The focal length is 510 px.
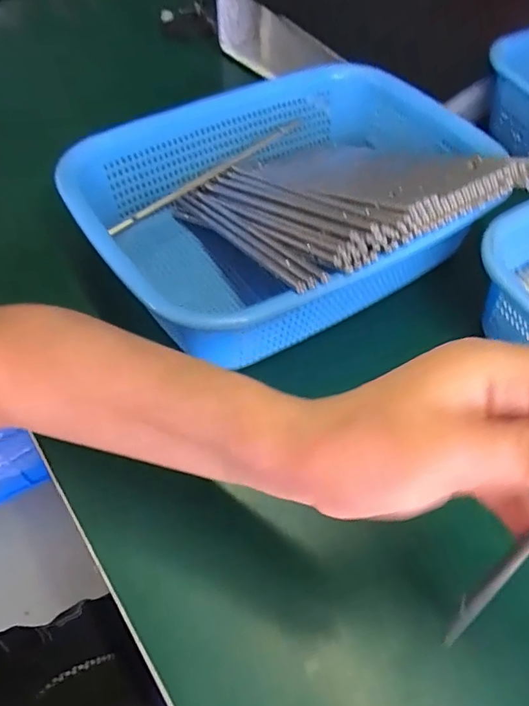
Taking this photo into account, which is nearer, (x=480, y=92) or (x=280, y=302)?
(x=280, y=302)

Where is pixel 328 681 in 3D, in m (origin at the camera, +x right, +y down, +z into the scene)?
(0.038, 0.192, 0.283)

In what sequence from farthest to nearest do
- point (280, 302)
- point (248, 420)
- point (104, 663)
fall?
1. point (104, 663)
2. point (280, 302)
3. point (248, 420)

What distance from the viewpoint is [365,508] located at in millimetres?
171

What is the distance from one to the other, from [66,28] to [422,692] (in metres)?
0.798

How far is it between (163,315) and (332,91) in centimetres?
28.7

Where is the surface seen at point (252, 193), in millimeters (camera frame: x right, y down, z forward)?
(-8, -127, 433)

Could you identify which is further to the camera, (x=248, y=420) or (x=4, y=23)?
(x=4, y=23)

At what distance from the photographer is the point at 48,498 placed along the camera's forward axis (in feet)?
3.411

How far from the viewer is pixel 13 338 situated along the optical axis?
0.259 metres

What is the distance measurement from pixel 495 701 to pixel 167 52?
2.501 ft

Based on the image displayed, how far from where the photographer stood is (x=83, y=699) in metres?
0.333

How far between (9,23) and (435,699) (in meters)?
0.819

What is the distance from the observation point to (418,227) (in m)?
0.320

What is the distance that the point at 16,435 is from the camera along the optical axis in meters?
0.921

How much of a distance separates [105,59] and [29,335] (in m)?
0.606

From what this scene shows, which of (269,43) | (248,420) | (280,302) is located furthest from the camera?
(269,43)

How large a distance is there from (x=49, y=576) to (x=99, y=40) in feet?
2.922

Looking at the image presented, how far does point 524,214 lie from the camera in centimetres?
33.9

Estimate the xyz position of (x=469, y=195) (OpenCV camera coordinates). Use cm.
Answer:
(13.4, -10.0, 33.2)

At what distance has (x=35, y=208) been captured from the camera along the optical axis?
2.957ft

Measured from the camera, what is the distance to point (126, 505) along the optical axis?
0.293 m

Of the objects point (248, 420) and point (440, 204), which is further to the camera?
point (440, 204)
